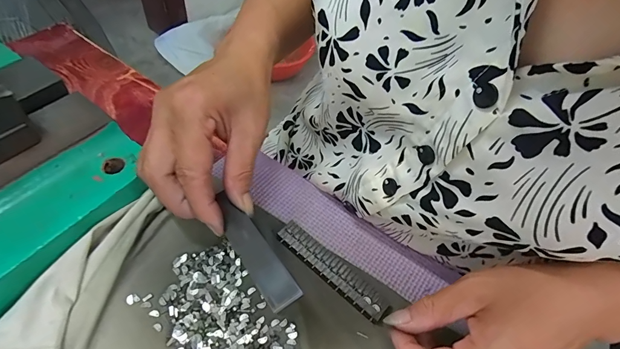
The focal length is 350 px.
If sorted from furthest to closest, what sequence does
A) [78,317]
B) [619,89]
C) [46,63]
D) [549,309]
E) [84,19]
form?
[84,19] > [46,63] > [78,317] > [549,309] > [619,89]

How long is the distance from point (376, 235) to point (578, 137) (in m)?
0.177

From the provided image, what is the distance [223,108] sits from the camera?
0.211 metres

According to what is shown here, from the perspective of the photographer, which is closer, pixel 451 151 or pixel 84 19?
pixel 451 151

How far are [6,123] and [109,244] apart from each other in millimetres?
98

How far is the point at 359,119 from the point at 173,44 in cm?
151.2

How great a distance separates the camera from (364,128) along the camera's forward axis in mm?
259

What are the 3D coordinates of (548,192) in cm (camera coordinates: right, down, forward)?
(11.5, 0.9, 16.7)

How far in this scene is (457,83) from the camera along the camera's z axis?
0.183 meters

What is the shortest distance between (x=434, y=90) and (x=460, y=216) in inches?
2.96

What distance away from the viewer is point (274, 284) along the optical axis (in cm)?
18.9

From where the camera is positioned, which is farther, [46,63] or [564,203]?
[46,63]

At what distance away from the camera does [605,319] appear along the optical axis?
7.74 inches

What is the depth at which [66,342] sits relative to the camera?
8.32 inches

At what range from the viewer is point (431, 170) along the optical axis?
0.210 metres

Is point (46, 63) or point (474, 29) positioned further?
point (46, 63)

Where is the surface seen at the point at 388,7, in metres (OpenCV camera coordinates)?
(0.045, -0.096, 0.200)

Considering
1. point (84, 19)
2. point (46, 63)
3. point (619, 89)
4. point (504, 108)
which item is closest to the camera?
point (619, 89)

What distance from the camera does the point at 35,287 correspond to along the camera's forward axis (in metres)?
0.211

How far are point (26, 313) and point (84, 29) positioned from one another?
113.2cm

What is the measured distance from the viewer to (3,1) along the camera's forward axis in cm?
80.7

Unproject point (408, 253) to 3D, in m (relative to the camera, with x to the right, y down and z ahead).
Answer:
(0.083, 0.067, 0.294)

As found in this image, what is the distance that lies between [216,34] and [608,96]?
5.554 feet
